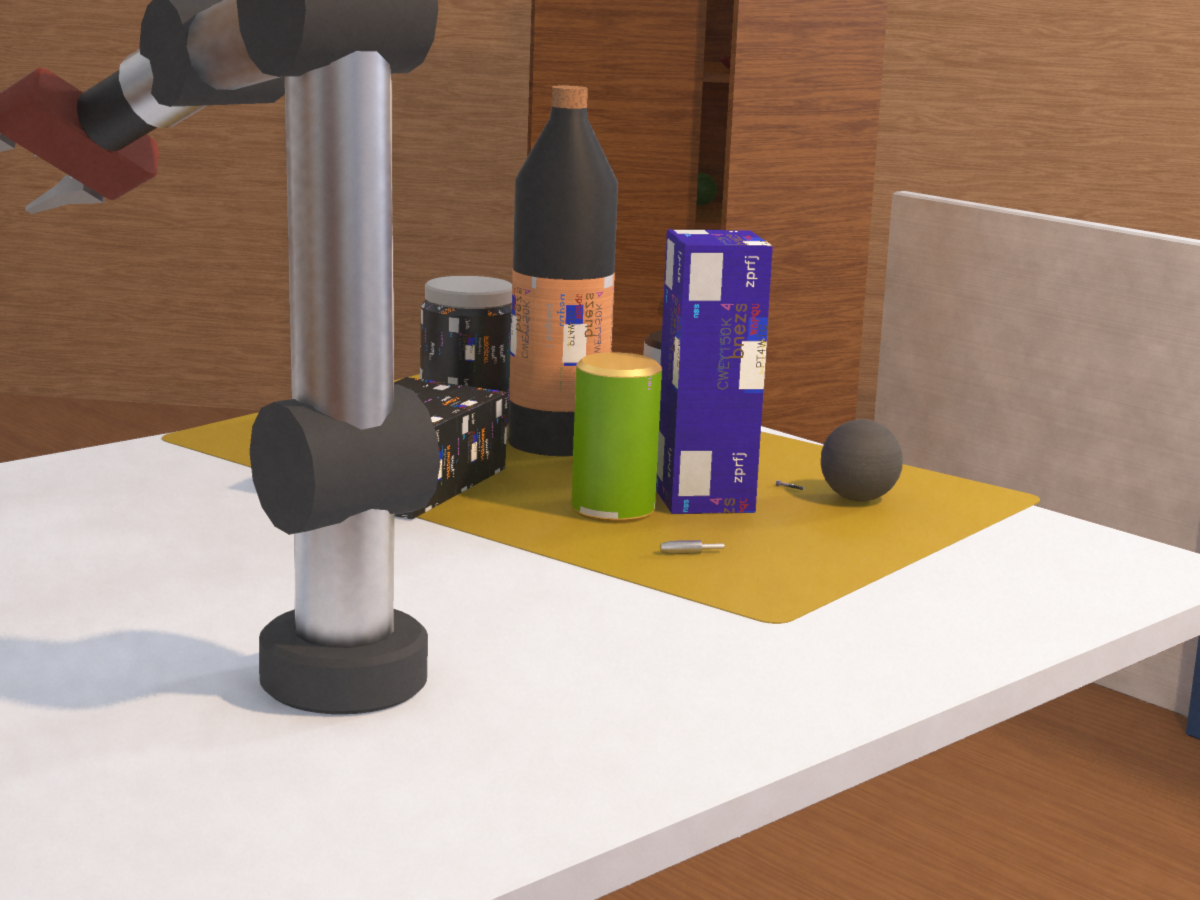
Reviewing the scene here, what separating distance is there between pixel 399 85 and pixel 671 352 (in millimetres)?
3050

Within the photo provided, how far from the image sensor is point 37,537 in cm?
141.5

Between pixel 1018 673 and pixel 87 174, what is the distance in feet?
2.592

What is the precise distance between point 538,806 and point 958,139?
3.516 m

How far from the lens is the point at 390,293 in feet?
3.633

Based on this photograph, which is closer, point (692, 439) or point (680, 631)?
point (680, 631)

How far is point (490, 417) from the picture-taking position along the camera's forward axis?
1.584m

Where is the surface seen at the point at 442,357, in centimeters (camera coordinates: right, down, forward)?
(-13.9, -8.2, 170.8)

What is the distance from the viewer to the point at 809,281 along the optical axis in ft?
10.001

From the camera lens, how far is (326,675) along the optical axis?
112.2cm

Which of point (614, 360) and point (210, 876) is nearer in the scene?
point (210, 876)

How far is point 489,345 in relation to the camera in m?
1.705

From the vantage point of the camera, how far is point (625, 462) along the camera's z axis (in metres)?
1.480

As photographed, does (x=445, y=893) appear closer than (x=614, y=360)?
Yes

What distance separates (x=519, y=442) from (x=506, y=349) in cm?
9.3

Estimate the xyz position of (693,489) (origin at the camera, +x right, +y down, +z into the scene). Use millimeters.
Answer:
(74, 31, 1520)

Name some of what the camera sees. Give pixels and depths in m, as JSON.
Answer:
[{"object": "can", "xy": [616, 437], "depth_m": 1.474}, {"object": "plug", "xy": [687, 547], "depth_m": 1.427}]

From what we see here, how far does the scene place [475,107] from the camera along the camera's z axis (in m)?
4.420
